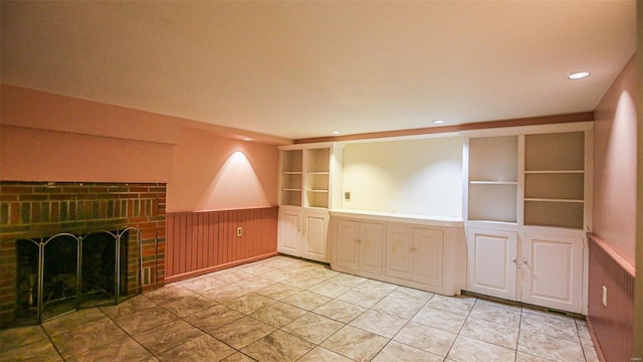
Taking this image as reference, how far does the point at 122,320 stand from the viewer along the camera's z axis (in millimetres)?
2930

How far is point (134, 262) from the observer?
11.9 ft

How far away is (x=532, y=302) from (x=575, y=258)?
665 millimetres

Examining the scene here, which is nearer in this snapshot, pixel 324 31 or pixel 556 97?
pixel 324 31

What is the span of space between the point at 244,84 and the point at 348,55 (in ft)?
3.35

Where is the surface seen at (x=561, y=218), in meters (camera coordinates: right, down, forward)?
(2.81, 0.44, 3.46)

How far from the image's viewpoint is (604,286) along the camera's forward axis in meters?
2.38

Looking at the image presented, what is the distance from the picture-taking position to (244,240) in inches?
197

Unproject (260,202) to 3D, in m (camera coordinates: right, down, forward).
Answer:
(-1.10, 0.39, 5.36)

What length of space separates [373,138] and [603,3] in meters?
3.36

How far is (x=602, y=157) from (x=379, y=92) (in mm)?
2094

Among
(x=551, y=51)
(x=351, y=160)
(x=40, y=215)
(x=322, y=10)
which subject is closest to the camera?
(x=322, y=10)

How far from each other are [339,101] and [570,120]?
2.57 m

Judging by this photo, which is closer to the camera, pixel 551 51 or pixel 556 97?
pixel 551 51

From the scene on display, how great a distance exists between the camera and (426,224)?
13.0 feet

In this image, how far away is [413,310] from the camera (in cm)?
330

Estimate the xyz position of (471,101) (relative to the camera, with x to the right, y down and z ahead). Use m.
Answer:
(1.43, -0.76, 2.81)

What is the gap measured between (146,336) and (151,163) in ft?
6.59

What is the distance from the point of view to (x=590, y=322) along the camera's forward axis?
9.37ft

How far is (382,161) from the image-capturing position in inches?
193

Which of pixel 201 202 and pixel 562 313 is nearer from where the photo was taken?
pixel 562 313

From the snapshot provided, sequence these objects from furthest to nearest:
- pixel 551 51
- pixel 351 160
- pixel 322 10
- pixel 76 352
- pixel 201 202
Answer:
pixel 351 160 > pixel 201 202 > pixel 76 352 > pixel 551 51 > pixel 322 10

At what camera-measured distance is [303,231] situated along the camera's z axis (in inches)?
209
